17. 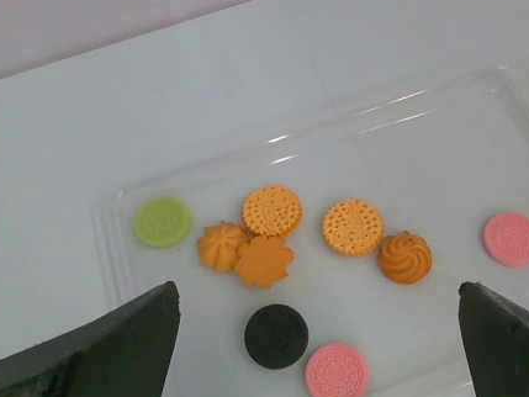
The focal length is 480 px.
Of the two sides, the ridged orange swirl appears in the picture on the right.
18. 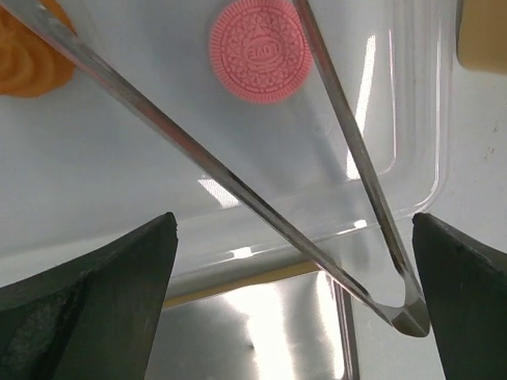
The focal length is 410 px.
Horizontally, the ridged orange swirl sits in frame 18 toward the left.
